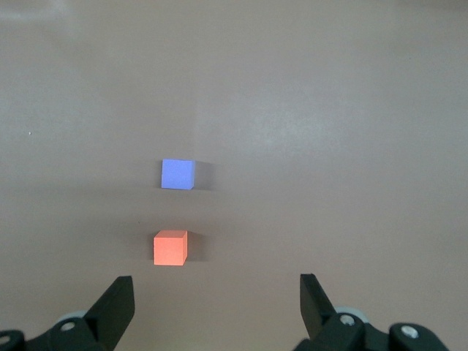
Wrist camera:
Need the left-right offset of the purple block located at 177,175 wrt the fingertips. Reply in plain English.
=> With respect to the gripper tips, the lateral displacement of the purple block located at 177,175 is 4.1 inches to the left.
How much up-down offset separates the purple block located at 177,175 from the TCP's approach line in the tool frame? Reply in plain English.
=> On the wrist cam picture, the purple block located at 177,175 is away from where the fingers aim, vertically, by 0.6 inches up.
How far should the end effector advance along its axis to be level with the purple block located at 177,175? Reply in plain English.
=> In the gripper's forward direction, the gap from the tips to the purple block located at 177,175 measures 16.6 inches.
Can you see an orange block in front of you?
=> Yes, there is one.
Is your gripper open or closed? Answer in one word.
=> Open
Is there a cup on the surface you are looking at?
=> No, there isn't.
